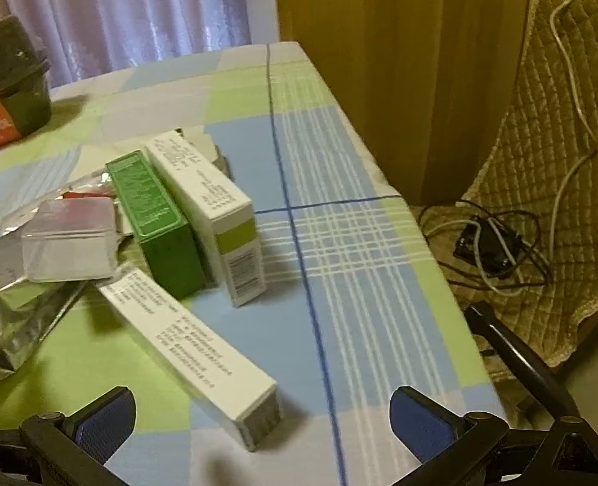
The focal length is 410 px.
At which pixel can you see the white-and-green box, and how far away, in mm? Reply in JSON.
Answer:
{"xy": [206, 201], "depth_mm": 224}

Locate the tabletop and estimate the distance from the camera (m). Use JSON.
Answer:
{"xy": [373, 259], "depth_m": 0.285}

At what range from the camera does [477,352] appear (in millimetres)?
226

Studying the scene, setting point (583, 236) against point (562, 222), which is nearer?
point (583, 236)

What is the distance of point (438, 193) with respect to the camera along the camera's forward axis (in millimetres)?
946

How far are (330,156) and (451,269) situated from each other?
0.421 metres

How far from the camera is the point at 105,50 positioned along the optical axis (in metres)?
1.380

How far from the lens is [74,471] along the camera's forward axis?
0.059 m

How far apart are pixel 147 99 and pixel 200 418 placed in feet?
1.516

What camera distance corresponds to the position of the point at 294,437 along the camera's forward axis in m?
0.194

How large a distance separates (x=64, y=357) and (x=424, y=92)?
77.6 centimetres

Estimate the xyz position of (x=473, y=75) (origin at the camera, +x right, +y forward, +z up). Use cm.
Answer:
(36.2, 76.5, 34.9)

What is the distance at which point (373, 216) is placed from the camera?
0.319m

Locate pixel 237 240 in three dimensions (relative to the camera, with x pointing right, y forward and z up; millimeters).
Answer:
(-34, 229, 2)

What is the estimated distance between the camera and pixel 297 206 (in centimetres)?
33.3

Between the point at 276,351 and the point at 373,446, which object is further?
the point at 276,351

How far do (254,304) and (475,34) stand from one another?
0.738 metres

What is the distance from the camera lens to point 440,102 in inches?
31.43

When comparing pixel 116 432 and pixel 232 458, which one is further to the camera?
pixel 232 458

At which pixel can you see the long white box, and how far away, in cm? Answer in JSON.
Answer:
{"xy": [192, 351], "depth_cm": 19.1}
